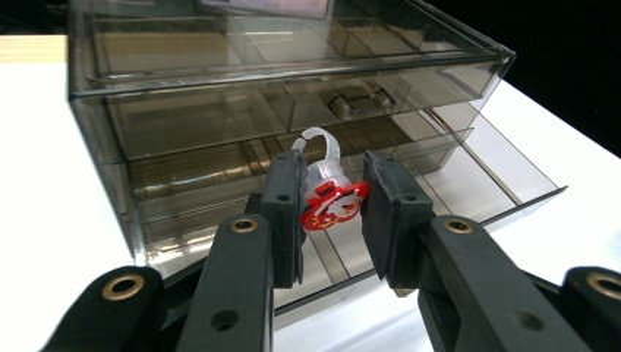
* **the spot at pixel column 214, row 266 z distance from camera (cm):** 6.0
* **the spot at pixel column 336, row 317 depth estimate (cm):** 17.1
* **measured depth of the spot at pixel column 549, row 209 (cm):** 26.5
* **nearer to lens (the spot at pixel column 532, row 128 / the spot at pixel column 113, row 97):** spot at pixel column 113, row 97
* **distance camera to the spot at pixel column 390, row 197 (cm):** 8.1
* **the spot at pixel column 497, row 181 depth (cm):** 21.4
